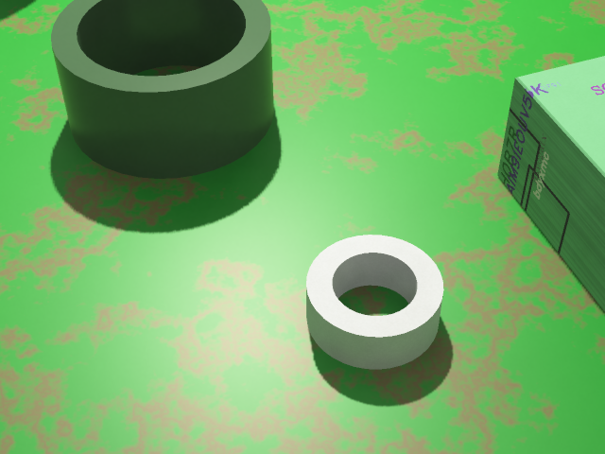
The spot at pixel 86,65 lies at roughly 41.1 cm from the camera.
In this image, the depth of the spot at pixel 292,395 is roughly 34.7 cm.
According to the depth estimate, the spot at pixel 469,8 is 52.9 cm from the camera.
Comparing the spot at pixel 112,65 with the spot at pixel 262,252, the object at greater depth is the spot at pixel 112,65.
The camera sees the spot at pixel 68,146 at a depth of 44.8 cm.
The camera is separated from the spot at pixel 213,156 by 42.9 cm.
